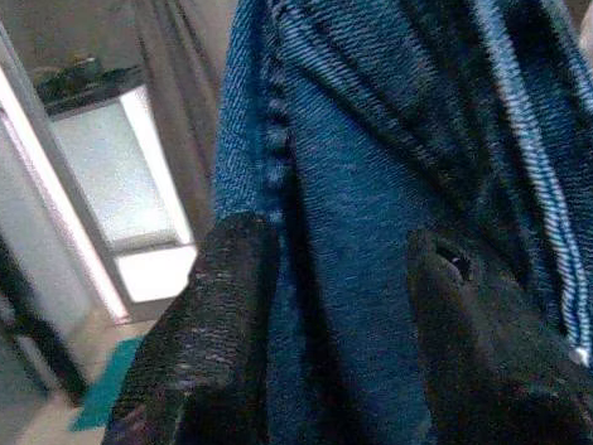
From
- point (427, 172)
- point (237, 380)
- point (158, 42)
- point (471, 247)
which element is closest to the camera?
point (237, 380)

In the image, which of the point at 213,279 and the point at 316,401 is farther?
the point at 316,401

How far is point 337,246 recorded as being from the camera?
115 mm

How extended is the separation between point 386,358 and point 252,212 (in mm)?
45

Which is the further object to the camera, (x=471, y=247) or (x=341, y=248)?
(x=341, y=248)

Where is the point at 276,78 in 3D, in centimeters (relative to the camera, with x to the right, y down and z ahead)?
(-0.5, -3.6, 12.7)

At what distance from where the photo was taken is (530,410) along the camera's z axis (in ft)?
0.190

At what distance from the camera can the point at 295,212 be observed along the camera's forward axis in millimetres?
123

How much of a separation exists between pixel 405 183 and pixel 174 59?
3.405 feet

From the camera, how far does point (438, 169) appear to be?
10.9cm

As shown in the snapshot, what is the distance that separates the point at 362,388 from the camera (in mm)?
121

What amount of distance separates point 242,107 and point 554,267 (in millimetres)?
78

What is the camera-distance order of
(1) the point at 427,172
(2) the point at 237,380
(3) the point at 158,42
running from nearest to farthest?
(2) the point at 237,380, (1) the point at 427,172, (3) the point at 158,42

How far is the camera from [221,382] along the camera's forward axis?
59mm

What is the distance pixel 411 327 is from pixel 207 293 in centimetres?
5.9

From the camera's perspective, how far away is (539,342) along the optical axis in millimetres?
65

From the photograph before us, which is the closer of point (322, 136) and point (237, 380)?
point (237, 380)

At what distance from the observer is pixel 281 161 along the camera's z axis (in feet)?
0.409

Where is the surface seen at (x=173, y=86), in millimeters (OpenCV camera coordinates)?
(-259, -287, 1070)

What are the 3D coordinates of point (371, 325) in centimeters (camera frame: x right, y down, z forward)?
(1.7, 2.4, 11.8)

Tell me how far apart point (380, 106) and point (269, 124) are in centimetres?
2.9

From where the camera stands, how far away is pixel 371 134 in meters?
0.113
